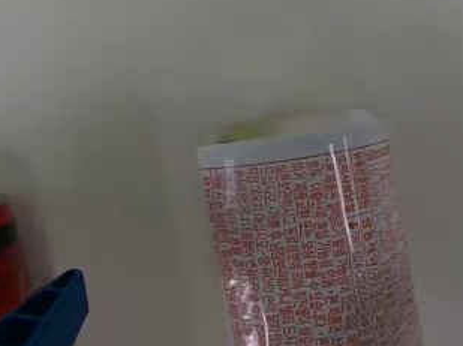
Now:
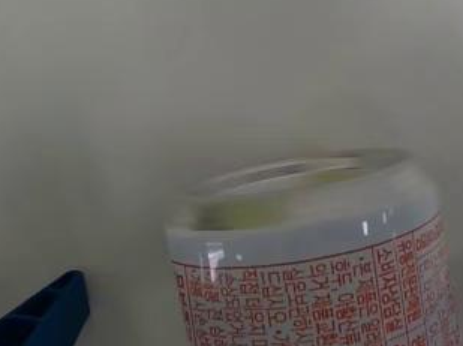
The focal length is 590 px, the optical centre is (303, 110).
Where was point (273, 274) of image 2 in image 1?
[268, 169]
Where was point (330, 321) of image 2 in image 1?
[306, 201]
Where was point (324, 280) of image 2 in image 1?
[301, 173]
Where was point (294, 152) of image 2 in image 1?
[292, 111]
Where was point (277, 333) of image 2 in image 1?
[271, 209]
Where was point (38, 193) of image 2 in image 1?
[101, 141]
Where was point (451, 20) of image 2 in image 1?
[412, 13]
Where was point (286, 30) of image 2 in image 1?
[288, 20]
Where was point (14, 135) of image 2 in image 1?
[85, 97]
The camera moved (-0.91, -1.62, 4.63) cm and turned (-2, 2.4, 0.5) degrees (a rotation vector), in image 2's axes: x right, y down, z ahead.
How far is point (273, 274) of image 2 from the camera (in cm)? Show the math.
In image 1: (268, 169)
Lens distortion: small
Corrected for the turn = (268, 169) rotated by (2, -2.4, -0.5) degrees = (244, 149)
Disparity in y = 149 - 274 = -125 px
Pixels from centre = 149 - 110 = 39 px
Depth = (focal length × move down - pixels from centre × move ahead) / disparity = (590 × (-1.62) - 39 × 4.63) / (-125) = (-955.8 - 180.57) / (-125) = -1136.37 / (-125) = 9.1 cm
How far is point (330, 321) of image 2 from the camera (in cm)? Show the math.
In image 1: (306, 201)
Lens distortion: small
Corrected for the turn = (306, 201) rotated by (2, -2.4, -0.5) degrees = (282, 180)
Disparity in y = 180 - 321 = -141 px
Pixels from centre = 180 - 110 = 70 px
Depth = (focal length × move down - pixels from centre × move ahead) / disparity = (590 × (-1.62) - 70 × 4.63) / (-141) = (-955.8 - 324.1) / (-141) = -1279.9 / (-141) = 9.1 cm
